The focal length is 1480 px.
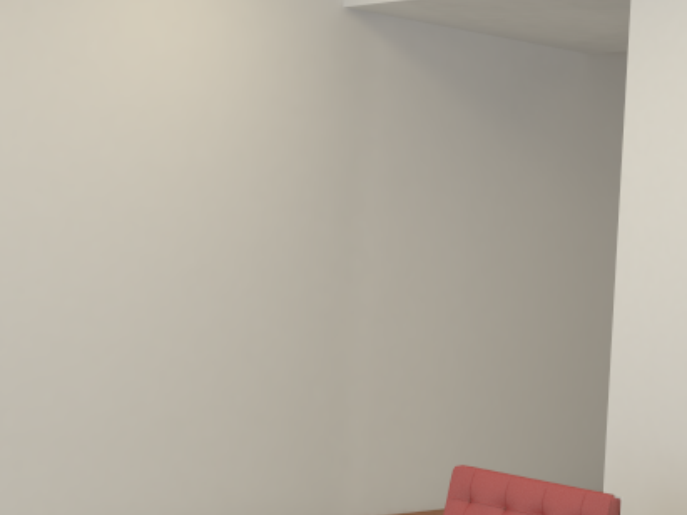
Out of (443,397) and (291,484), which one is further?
(443,397)

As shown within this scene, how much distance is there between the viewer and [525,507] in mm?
4922

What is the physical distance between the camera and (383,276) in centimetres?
796

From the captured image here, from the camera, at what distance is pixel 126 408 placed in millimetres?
7077

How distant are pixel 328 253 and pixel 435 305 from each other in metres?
0.80

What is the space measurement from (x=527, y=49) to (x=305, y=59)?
1595 mm

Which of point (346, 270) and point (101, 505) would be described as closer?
point (101, 505)

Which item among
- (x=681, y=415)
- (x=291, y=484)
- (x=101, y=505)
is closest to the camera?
(x=681, y=415)

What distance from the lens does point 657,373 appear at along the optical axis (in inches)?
238

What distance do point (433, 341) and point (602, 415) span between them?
4.88ft

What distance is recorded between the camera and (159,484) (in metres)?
7.21

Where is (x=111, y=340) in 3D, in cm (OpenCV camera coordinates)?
(-105, 37, 701)

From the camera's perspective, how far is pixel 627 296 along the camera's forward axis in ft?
20.3

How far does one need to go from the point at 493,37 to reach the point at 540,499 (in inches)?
159

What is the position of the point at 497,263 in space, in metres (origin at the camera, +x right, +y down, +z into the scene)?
(0.88, 0.03, 8.46)

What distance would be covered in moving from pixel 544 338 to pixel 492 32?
185 cm

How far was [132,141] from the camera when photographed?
7011 millimetres

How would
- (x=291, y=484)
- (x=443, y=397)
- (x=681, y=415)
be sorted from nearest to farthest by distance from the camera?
(x=681, y=415), (x=291, y=484), (x=443, y=397)

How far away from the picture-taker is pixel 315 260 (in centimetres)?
768

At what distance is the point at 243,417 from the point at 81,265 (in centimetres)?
117

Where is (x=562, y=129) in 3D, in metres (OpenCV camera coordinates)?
(1.31, -0.76, 8.74)

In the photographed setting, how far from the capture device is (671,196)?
19.7 ft
